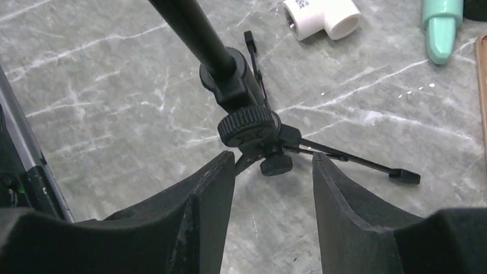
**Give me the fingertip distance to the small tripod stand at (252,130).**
1.1 inches

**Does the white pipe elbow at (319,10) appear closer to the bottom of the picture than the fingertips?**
no

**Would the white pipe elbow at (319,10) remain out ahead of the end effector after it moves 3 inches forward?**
yes

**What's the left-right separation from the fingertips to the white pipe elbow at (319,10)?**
1.4 inches right

